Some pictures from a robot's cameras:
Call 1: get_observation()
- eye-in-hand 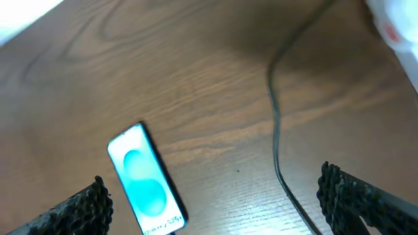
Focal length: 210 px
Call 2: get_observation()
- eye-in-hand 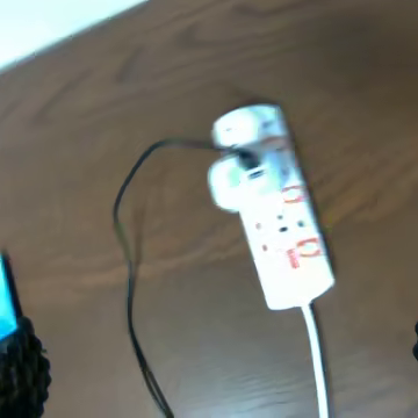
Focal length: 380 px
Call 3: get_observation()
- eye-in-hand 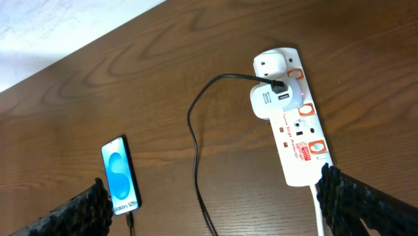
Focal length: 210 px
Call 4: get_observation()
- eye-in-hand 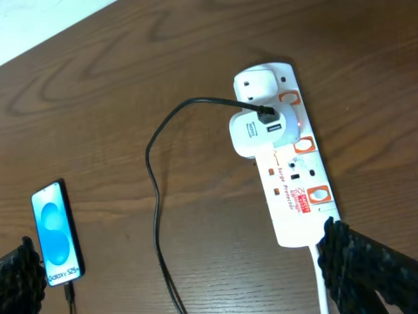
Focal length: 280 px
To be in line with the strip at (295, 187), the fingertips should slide 5.1 inches right.
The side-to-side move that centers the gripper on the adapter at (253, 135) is 3.3 inches right.
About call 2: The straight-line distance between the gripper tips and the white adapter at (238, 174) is 10.3 inches.
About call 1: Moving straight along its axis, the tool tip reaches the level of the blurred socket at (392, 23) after 5.2 inches.
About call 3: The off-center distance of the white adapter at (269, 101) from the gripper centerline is 3.3 inches right.
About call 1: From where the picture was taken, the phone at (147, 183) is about 11.9 inches away.
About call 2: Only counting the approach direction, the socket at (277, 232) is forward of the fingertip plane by 9.7 inches.
